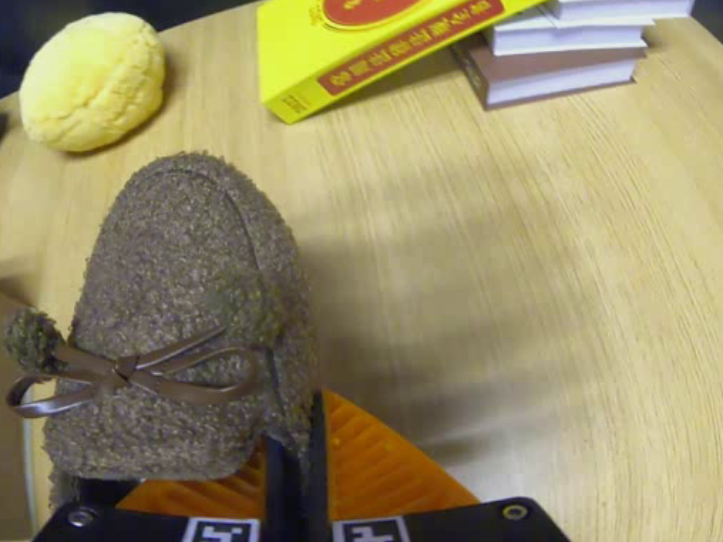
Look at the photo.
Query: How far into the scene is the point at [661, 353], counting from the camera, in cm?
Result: 25.6 cm
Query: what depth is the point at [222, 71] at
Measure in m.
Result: 0.442 m
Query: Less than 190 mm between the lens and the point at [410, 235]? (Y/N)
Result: N
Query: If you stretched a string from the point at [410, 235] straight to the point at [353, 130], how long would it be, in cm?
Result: 12.5 cm
